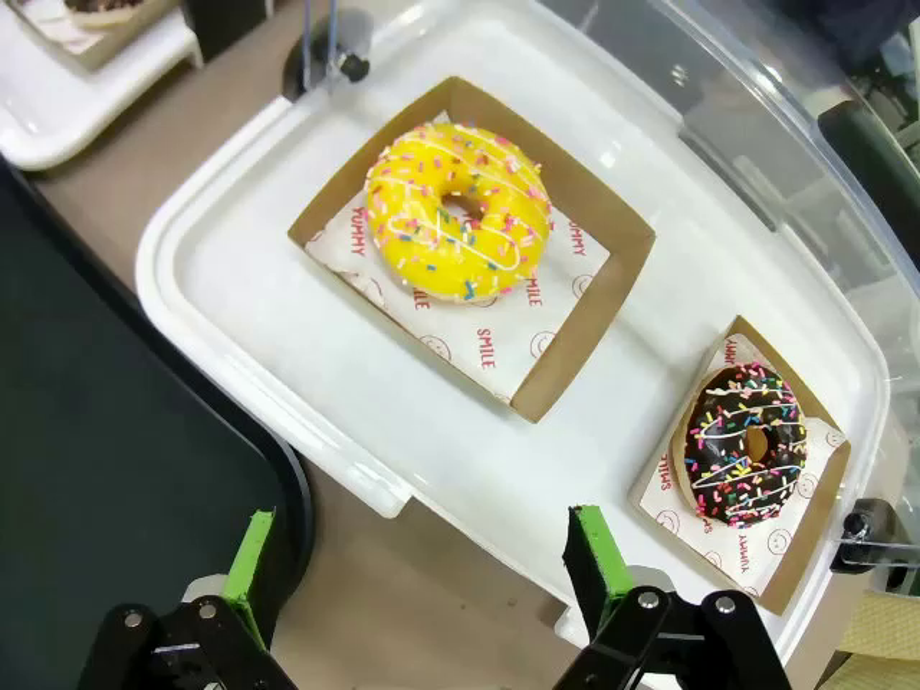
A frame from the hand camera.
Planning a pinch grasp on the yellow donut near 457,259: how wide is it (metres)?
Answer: 0.088 metres
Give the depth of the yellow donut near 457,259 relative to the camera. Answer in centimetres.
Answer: 23.2 centimetres
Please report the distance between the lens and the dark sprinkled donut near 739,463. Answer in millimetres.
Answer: 245 millimetres
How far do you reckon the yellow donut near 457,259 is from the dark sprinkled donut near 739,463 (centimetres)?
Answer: 18.0 centimetres
